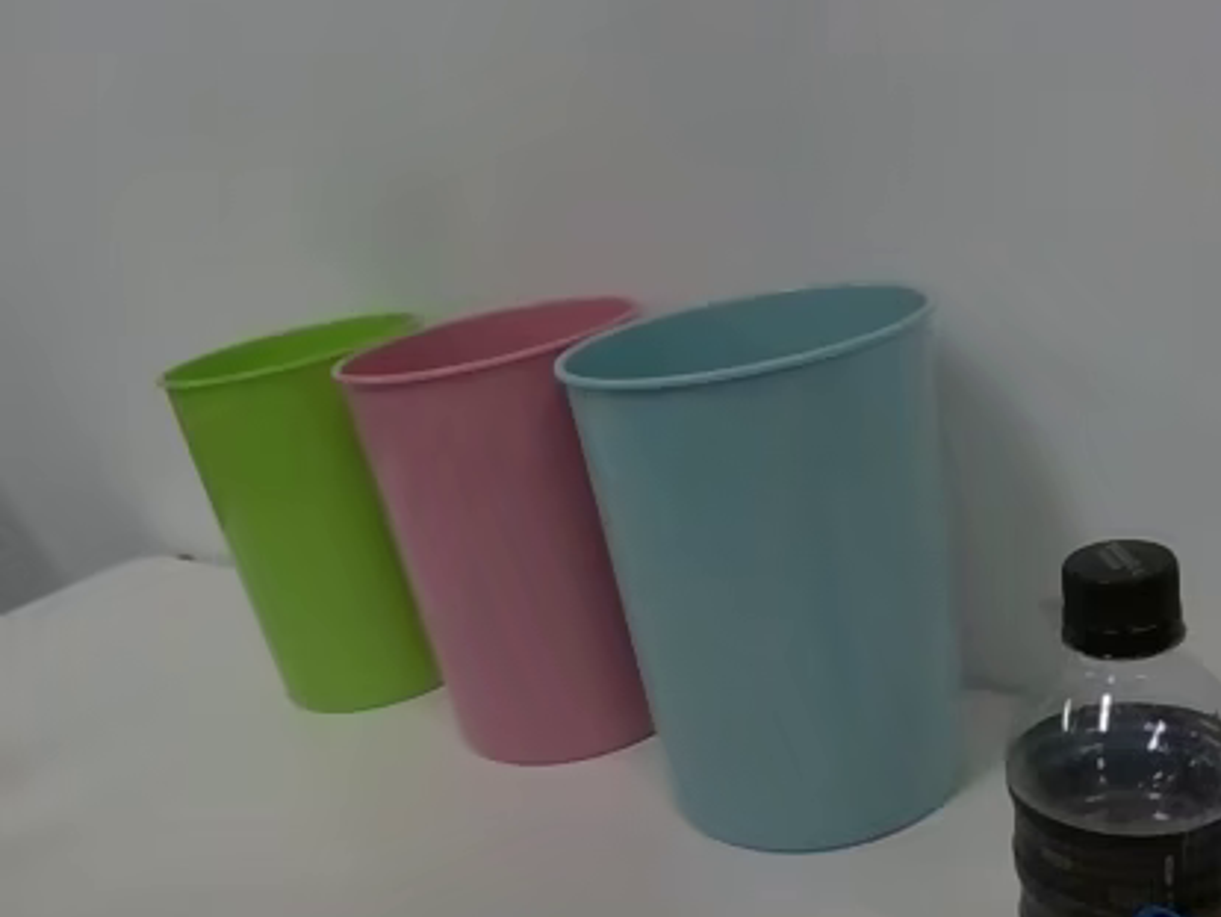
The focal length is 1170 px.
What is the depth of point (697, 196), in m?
0.583
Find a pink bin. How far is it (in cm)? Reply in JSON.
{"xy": [502, 535], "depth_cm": 56.2}
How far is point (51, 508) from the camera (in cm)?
123.3
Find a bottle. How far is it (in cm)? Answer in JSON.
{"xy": [1133, 856], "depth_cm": 30.3}
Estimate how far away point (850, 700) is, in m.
0.484
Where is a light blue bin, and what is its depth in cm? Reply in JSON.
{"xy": [780, 564], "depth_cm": 45.5}
